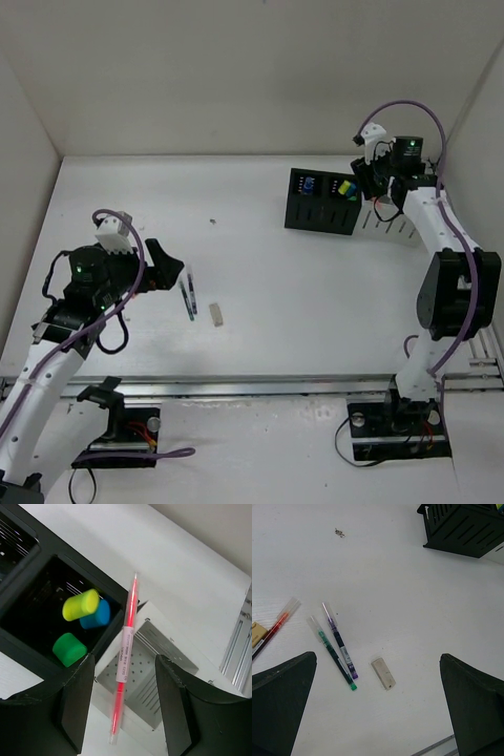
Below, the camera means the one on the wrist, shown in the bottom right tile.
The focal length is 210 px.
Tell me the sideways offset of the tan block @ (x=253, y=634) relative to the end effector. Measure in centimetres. left 18.4 cm
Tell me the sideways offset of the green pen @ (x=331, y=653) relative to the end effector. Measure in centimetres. left 8.1 cm
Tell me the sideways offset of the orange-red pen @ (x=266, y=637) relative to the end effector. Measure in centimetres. left 17.0 cm
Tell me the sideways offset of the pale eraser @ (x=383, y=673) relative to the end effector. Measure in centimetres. right 0.4 cm
